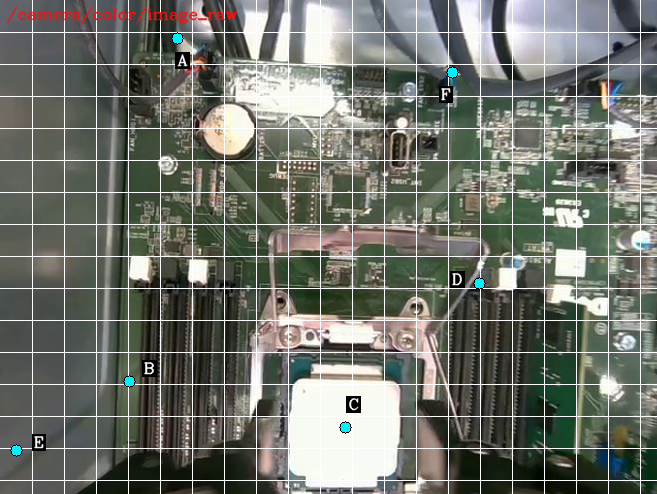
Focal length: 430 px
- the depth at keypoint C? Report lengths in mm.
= 168
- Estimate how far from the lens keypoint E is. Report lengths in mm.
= 111
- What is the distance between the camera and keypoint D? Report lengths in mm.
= 168
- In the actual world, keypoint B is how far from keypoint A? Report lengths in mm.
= 146
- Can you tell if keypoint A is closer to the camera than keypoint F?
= nope
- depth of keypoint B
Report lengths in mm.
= 167
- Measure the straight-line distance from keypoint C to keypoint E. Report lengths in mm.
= 108
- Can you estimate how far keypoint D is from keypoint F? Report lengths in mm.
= 80
